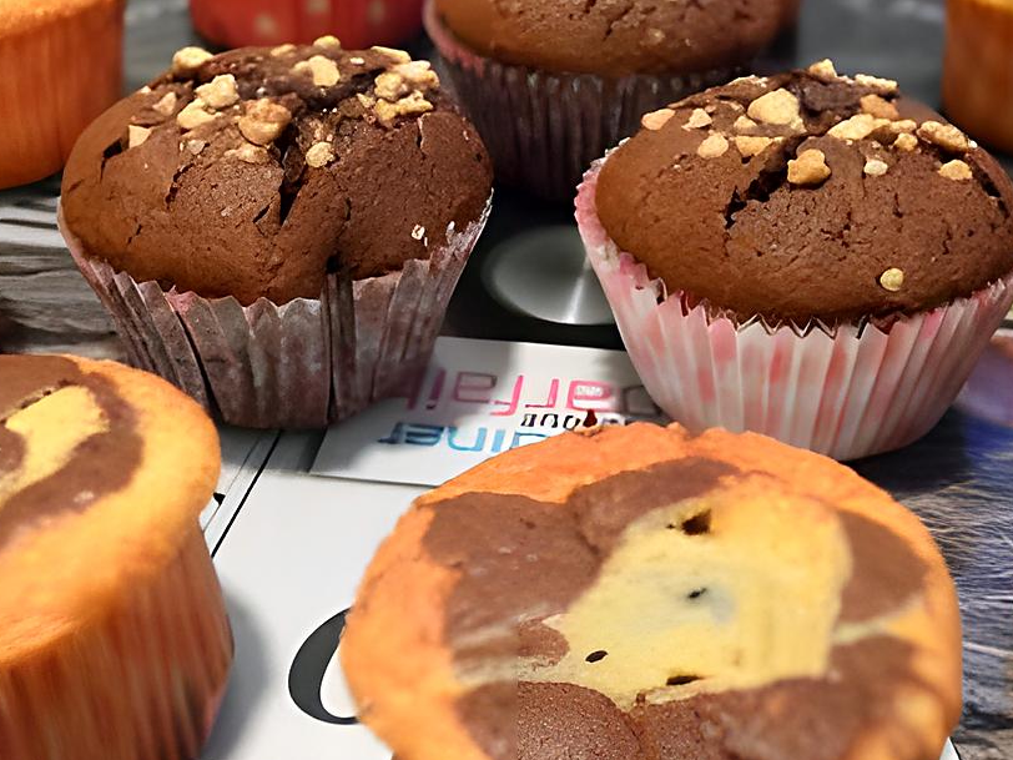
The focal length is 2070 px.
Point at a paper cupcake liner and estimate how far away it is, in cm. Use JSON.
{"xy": [796, 365], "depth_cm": 34.3}
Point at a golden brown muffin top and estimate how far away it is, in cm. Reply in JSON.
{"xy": [660, 650], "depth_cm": 26.9}
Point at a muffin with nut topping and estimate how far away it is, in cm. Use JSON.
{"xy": [805, 257], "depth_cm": 33.5}
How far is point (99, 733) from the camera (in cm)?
28.4
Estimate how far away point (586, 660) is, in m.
0.268
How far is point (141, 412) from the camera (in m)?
0.299
